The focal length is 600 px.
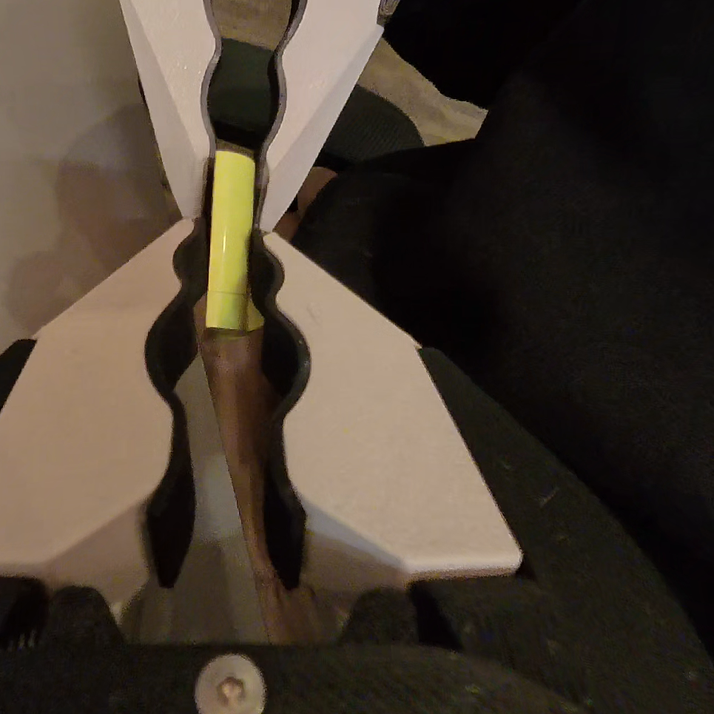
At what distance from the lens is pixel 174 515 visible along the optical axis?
69 mm

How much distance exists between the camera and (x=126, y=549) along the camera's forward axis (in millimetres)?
66

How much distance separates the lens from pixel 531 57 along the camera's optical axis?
25.0 cm

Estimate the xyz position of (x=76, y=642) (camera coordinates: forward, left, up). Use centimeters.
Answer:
(5.6, 2.7, -2.7)

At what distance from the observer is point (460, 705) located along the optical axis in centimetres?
5.6

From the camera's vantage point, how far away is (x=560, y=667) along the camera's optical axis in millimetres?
64

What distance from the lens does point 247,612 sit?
0.175m

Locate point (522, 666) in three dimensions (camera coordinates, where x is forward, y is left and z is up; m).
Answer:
(0.064, -0.014, -0.028)

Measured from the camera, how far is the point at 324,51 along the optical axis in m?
0.138

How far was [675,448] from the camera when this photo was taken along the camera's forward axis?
0.170 m

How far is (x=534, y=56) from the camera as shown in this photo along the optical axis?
0.248m
